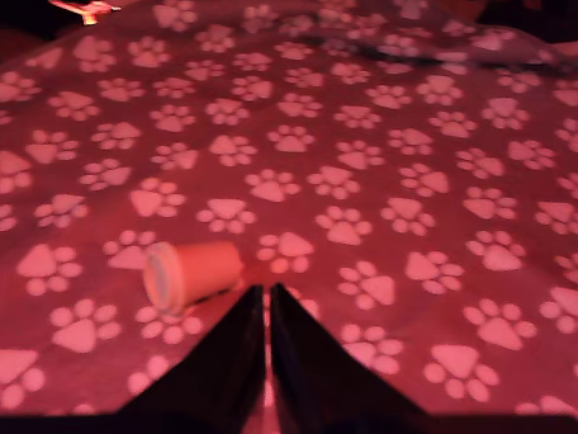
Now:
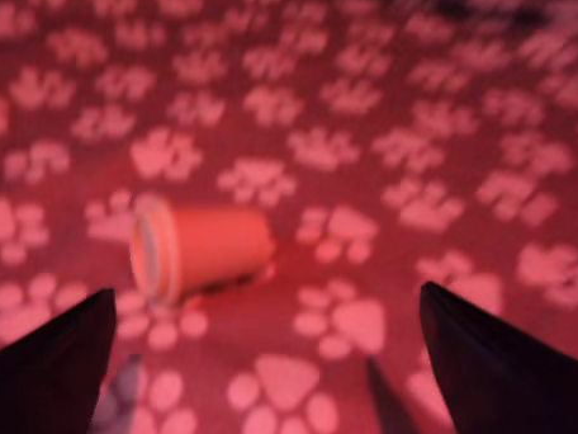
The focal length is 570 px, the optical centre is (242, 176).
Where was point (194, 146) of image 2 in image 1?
[177, 189]
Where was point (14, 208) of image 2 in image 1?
[53, 250]
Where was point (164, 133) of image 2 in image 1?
[153, 180]
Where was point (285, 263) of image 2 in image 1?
[251, 277]
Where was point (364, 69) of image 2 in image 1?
[300, 113]
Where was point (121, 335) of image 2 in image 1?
[144, 336]
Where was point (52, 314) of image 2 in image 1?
[97, 326]
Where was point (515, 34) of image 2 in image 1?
[414, 77]
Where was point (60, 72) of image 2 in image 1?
[63, 131]
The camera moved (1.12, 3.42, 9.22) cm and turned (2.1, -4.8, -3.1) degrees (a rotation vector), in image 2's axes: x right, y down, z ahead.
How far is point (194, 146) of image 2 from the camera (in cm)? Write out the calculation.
In image 1: (177, 189)
Lens distortion: small
Corrected for the turn = (177, 189) rotated by (-2.1, 4.8, 3.1) degrees = (224, 208)
Shift in y = 208 - 146 = 62 px
Pixels from centre = 208 - 176 = 32 px
Depth = (focal length · move down - pixels from centre · move ahead) / shift = (570 · 3.42 - 32 · 9.22) / 62 = (1949.4 - 295.04) / 62 = 1654.36 / 62 = 26.7 cm
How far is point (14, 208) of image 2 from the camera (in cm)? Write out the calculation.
In image 1: (53, 250)
Lens distortion: small
Corrected for the turn = (53, 250) rotated by (-2.1, 4.8, 3.1) degrees = (100, 260)
Shift in x = 100 - 14 = 86 px
Pixels from centre = 100 - 242 = -142 px
Depth = (focal length · move right - pixels from centre · move ahead) / shift = (570 · 1.12 - (-142) · 9.22) / 86 = (638.4 - (-1309.24)) / 86 = 1947.64 / 86 = 22.6 cm
